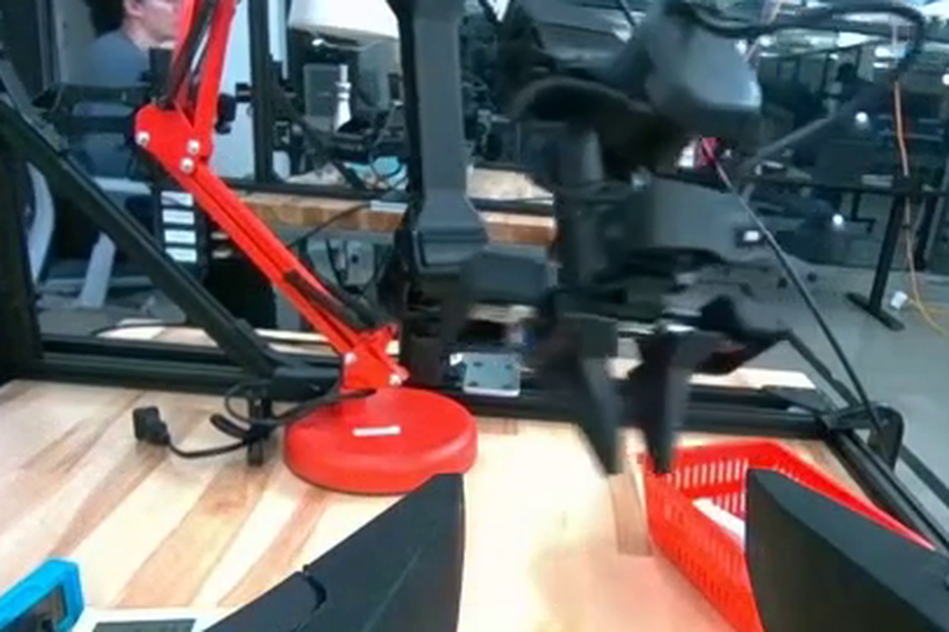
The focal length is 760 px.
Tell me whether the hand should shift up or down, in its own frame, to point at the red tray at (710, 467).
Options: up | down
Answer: down
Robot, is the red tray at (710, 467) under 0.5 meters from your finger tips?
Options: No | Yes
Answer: Yes
